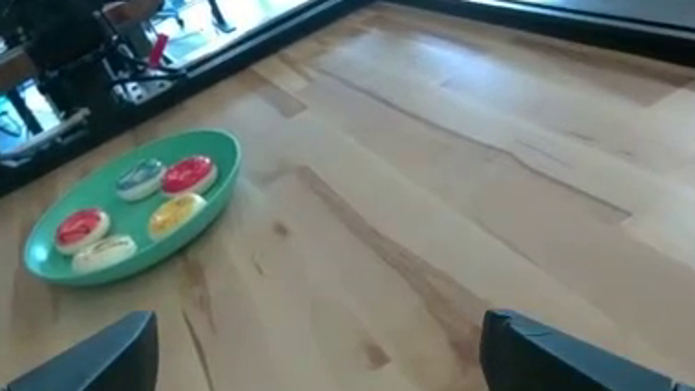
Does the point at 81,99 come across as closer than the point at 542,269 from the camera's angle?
No

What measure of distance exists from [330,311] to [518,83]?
249 mm

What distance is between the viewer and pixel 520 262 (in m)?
0.315

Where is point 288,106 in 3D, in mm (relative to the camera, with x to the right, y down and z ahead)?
(-60, -86, 587)

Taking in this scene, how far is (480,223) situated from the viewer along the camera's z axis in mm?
350

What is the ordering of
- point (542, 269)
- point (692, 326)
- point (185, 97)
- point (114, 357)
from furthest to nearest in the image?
point (185, 97) > point (542, 269) > point (692, 326) > point (114, 357)

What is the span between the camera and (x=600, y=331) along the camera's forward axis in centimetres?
26.5

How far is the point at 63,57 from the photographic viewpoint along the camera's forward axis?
2.117 feet

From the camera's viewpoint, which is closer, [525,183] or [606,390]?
[606,390]

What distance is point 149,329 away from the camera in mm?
93

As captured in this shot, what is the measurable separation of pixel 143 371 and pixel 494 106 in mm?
402

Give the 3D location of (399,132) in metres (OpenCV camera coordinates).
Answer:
(0.038, -0.047, 0.469)

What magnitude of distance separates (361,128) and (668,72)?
21.3 centimetres

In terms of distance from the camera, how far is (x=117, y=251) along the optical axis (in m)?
0.411

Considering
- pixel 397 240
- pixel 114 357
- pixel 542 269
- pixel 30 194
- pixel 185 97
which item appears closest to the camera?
pixel 114 357

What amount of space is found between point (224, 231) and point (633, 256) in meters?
0.263

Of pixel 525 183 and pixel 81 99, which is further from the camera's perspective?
pixel 81 99

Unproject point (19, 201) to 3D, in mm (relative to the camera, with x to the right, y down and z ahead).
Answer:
(-367, 6, 628)

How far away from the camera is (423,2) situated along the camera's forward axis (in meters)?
0.691

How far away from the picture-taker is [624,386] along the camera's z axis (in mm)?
80

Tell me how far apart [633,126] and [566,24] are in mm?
155

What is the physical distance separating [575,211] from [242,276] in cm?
19.9

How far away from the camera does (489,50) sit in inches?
21.14
